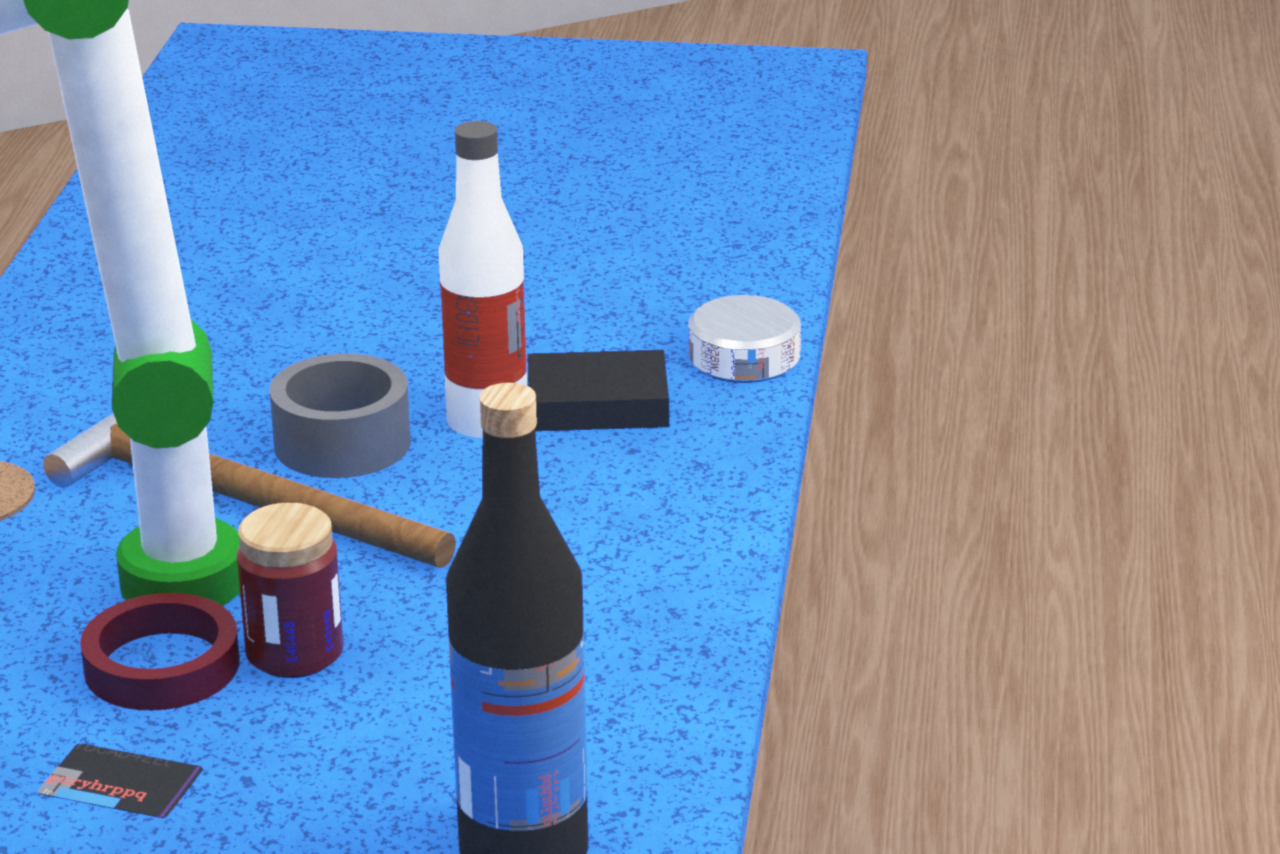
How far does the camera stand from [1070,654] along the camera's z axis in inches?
126.79

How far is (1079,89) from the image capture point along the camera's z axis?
180.11 inches

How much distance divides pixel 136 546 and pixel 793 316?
1.819 ft

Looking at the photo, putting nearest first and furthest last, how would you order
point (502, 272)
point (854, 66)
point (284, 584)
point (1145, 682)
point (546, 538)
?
point (546, 538) → point (284, 584) → point (502, 272) → point (854, 66) → point (1145, 682)

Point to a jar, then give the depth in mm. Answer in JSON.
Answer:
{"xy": [289, 590], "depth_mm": 1853}

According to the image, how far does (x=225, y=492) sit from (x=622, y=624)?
320 millimetres

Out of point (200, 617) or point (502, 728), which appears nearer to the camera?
point (502, 728)

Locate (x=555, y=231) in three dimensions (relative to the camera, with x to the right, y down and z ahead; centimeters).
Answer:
(-7.0, -16.2, 246.0)

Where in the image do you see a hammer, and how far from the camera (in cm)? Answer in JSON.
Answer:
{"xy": [263, 493], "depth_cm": 205.7}

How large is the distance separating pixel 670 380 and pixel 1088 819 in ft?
3.108

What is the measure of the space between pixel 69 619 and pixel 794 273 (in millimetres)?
708

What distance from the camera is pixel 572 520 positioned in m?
2.058

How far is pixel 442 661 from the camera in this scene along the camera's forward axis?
1.907 meters

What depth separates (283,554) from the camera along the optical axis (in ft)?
6.044

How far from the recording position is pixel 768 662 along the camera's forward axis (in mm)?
1911

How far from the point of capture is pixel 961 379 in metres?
3.765

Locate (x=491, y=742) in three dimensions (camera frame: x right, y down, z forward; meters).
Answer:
(-0.083, 0.176, 1.659)

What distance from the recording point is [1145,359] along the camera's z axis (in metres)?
3.807

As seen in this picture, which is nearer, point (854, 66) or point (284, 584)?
point (284, 584)
